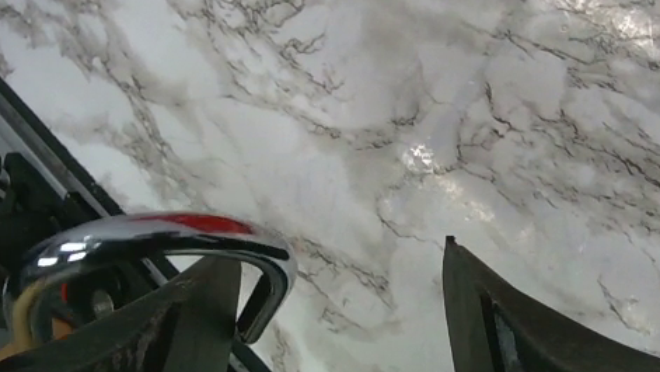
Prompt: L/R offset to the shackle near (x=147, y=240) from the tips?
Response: 3.3cm to the left or so.

